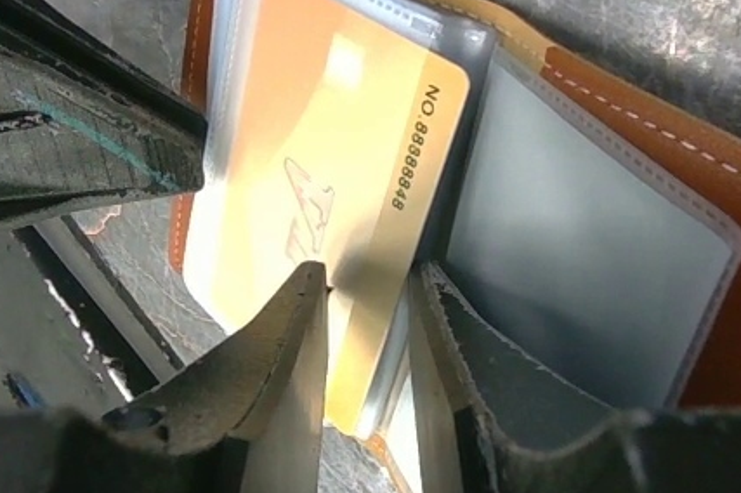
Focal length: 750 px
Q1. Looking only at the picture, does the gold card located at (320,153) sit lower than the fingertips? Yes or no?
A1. no

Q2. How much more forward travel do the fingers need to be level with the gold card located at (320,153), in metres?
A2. 0.019

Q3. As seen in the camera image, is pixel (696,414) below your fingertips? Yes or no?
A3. yes

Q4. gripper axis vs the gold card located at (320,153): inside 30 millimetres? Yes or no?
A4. yes

